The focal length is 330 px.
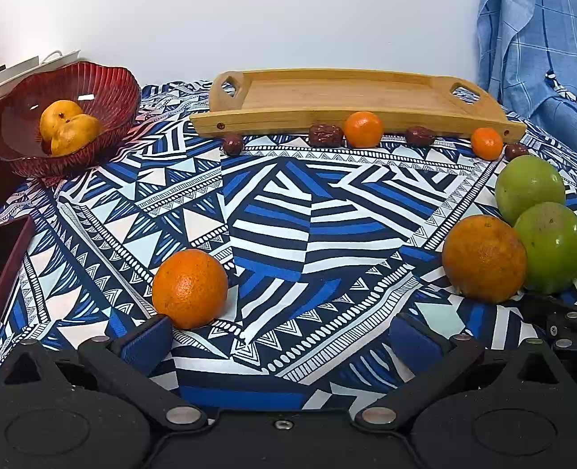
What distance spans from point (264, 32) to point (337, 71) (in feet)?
0.747

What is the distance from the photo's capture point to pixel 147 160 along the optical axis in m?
0.302

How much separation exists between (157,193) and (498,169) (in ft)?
1.023

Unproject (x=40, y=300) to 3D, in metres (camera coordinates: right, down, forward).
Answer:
(-0.164, 0.043, 0.174)

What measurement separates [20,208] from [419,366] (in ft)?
1.270

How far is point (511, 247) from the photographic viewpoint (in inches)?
5.51

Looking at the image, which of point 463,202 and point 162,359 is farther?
point 463,202

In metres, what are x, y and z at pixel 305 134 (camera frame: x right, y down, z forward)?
(0.017, -0.099, 0.322)

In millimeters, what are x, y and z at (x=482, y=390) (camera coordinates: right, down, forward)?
(45, 36, 62)

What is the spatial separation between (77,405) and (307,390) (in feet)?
0.297

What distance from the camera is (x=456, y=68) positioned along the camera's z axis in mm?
682

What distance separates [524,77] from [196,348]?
2.695ft

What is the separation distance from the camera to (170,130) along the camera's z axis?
37.4 cm

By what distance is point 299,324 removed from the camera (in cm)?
15.2

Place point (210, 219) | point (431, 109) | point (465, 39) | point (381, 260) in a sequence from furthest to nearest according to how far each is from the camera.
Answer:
point (465, 39)
point (431, 109)
point (210, 219)
point (381, 260)

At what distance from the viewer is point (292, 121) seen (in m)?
0.313

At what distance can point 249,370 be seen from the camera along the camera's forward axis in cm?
13.0

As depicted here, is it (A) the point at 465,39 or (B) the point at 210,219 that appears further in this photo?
(A) the point at 465,39

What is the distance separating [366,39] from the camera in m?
0.634

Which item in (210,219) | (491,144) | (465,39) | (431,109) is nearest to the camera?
(210,219)

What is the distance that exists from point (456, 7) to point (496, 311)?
0.783 meters

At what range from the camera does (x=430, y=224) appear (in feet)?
0.705

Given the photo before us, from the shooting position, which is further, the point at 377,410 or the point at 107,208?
the point at 107,208
